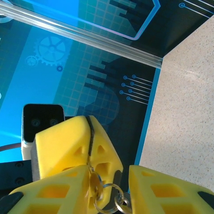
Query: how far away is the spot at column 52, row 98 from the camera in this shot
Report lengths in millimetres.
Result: Around 750 mm
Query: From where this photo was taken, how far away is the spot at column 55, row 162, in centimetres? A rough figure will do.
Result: Around 9 cm
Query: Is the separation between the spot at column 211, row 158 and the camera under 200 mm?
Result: Nope
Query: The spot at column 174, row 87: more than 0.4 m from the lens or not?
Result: Yep
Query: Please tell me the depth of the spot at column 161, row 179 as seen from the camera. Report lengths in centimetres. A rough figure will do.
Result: Around 7 cm
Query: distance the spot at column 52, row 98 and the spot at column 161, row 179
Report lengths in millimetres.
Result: Around 727 mm
